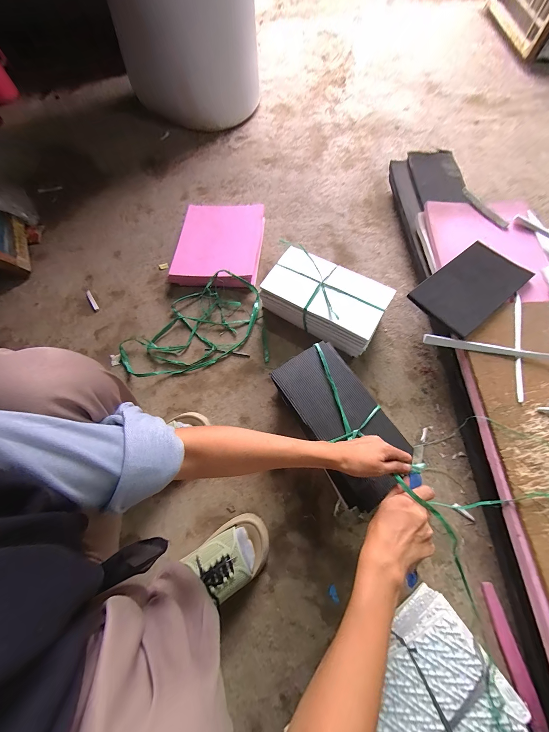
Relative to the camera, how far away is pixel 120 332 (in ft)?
2.280

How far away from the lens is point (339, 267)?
0.602 metres

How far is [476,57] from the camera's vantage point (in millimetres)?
1199

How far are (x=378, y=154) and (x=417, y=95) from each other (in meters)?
0.476

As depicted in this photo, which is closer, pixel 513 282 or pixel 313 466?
pixel 313 466

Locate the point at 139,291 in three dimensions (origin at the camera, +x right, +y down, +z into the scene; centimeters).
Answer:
(-41.5, -22.9, 74.8)

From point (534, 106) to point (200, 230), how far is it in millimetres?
1473

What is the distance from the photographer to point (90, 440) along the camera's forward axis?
0.699 feet

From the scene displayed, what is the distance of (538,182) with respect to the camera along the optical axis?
0.822 metres

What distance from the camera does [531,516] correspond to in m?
0.411

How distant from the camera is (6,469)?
0.155 metres

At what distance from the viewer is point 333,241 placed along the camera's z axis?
2.559 feet

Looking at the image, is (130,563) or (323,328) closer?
(130,563)

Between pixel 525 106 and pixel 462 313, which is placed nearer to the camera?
pixel 462 313

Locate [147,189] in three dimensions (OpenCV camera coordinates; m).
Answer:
(-0.483, -0.672, 0.921)

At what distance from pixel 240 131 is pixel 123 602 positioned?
4.666 ft

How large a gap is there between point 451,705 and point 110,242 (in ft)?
4.059

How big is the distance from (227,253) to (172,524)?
27.81 inches

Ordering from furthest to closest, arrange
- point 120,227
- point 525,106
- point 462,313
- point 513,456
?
point 525,106
point 120,227
point 462,313
point 513,456

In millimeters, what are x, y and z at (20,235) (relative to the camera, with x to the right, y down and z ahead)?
(-861, -442, 823)

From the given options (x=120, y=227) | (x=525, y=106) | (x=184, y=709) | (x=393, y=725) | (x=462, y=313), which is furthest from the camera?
(x=525, y=106)

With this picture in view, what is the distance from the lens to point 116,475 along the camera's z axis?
21.7 cm

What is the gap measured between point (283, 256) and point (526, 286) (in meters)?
0.583
